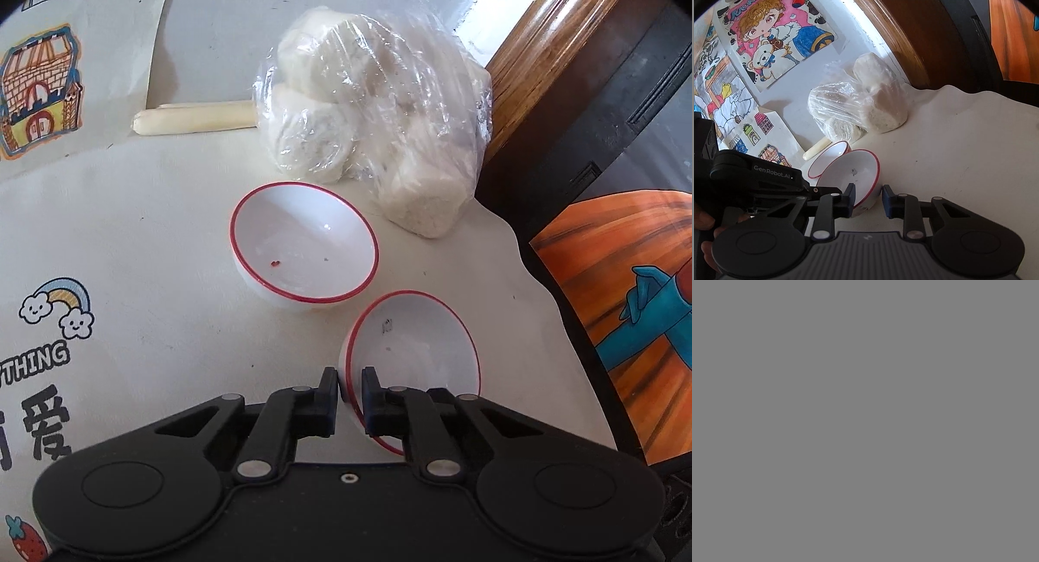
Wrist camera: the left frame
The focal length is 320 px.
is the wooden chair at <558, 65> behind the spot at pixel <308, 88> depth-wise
Yep.
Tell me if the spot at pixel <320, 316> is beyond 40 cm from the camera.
Nope.
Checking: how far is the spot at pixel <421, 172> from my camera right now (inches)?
About 8.7 in from the camera.
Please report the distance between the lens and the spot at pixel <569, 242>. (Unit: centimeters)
About 48.6 cm.
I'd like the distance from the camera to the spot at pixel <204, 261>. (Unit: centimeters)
Approximately 18.8 cm.
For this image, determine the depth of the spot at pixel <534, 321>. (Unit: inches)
It's roughly 11.3 in from the lens.
